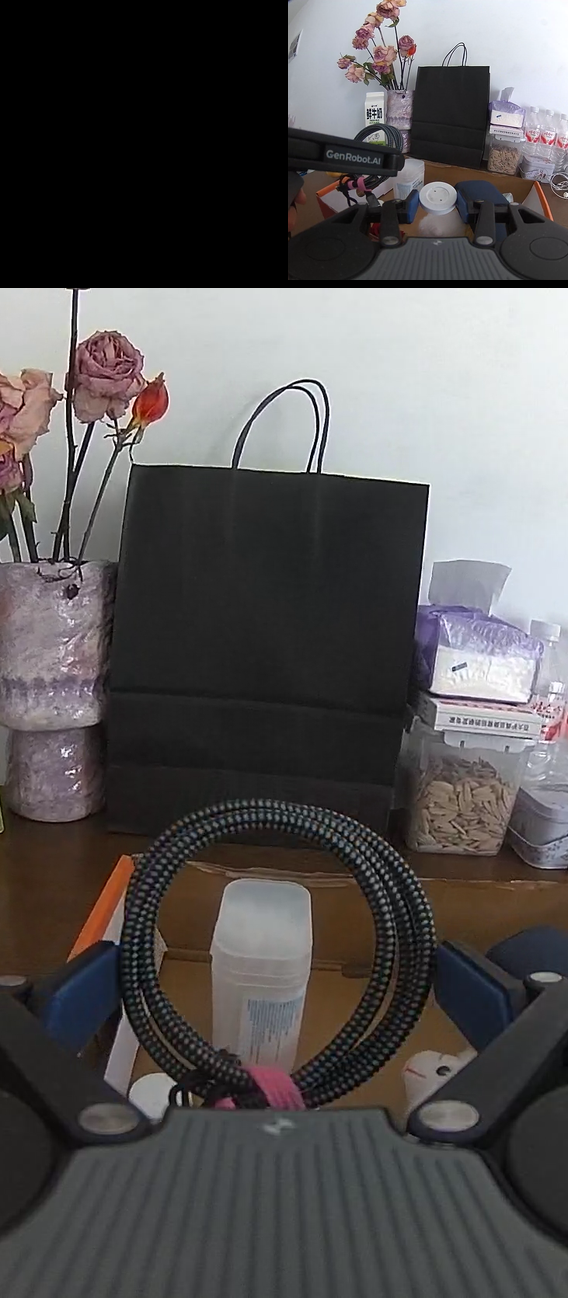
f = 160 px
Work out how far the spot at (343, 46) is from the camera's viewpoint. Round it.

80cm

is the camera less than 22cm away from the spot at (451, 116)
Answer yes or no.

No

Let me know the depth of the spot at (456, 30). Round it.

53cm

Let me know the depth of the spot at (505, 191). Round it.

29cm

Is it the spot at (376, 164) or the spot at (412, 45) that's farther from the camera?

The spot at (412, 45)

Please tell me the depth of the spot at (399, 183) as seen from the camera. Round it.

27cm

